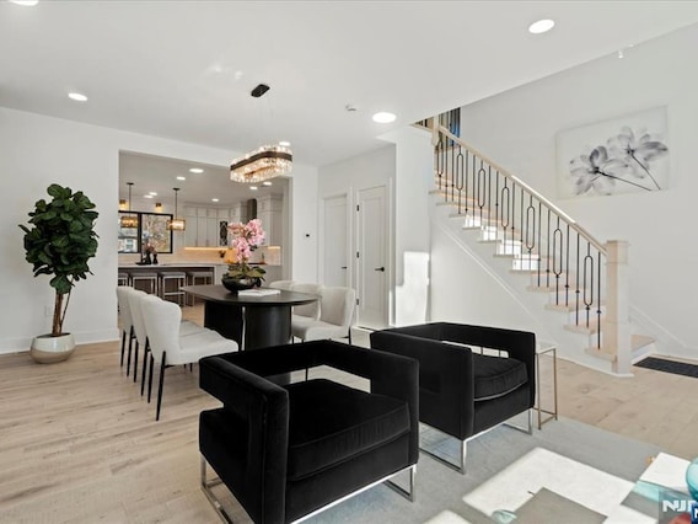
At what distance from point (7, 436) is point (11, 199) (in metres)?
3.14

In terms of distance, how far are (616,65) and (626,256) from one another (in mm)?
2765

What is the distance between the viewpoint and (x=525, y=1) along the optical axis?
2.39 meters

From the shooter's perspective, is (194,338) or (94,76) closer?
(194,338)

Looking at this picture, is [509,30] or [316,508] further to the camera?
[509,30]

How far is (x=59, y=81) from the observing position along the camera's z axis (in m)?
3.54

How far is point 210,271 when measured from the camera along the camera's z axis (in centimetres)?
931

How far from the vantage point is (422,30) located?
8.92 ft

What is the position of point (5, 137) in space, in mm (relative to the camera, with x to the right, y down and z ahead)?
(-3880, -1409, 4229)

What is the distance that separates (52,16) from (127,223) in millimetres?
8158

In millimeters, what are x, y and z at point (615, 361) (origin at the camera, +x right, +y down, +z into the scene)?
(2626, 977, 3782)

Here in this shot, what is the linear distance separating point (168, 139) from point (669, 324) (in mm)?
6819

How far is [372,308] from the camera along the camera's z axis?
594 cm

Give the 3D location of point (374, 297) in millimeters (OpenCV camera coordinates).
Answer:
(391, 547, 5936)

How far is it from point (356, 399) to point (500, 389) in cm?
89

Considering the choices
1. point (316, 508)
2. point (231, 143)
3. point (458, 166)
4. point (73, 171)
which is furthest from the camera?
point (458, 166)

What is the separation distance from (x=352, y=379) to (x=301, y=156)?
4.01m

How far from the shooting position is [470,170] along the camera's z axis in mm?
6834

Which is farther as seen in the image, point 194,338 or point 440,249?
point 440,249

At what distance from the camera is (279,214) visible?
931 cm

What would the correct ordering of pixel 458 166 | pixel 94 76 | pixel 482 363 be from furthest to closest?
pixel 458 166
pixel 94 76
pixel 482 363

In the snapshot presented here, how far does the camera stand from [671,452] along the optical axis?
86.6 inches

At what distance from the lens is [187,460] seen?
2.06m
